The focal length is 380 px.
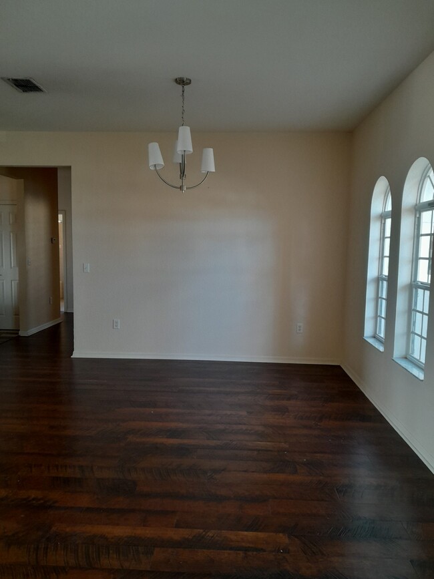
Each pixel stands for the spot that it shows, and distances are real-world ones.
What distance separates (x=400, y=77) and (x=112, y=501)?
361 centimetres

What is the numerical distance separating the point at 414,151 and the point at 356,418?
2187 millimetres

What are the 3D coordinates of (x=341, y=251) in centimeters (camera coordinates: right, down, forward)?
(153, -47, 471)

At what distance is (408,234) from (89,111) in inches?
129

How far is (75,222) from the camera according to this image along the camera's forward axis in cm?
484

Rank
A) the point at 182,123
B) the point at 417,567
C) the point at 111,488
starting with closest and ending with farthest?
the point at 417,567, the point at 111,488, the point at 182,123

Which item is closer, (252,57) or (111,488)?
(111,488)

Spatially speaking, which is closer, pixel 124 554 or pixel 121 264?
pixel 124 554

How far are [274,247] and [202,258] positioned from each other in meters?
0.91

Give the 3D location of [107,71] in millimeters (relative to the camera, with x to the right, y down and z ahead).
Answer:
(-860, -1709, 3000)

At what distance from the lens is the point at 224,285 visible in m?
4.81

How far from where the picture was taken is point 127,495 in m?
2.20

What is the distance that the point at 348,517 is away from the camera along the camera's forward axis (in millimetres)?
2053

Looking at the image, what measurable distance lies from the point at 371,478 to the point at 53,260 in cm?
630

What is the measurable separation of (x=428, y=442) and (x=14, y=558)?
98.2 inches

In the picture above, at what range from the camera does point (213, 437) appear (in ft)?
9.46

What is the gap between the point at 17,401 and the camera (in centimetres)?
355

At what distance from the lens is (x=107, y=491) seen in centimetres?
223

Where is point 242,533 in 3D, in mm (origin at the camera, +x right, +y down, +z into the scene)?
(126, 1223, 1924)

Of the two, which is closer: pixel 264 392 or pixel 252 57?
pixel 252 57

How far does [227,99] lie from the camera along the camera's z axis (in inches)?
140

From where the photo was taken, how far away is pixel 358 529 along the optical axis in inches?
77.4

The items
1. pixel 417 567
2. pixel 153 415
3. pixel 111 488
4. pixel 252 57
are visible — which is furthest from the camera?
pixel 153 415
